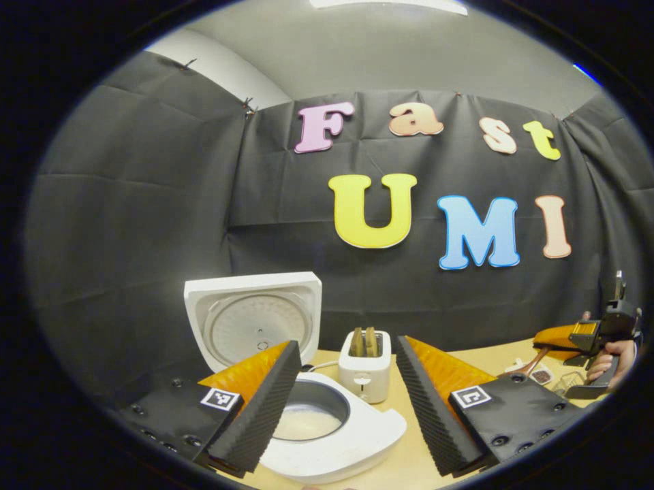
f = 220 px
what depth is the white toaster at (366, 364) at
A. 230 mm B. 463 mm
B. 463 mm
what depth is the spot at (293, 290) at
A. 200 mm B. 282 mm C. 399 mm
C. 399 mm
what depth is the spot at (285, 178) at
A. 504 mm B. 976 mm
B. 976 mm
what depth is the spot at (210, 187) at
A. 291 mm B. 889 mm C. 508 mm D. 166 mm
B. 889 mm
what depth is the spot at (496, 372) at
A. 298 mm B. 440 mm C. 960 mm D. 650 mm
B. 440 mm
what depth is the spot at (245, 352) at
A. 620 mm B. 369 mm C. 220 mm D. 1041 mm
B. 369 mm
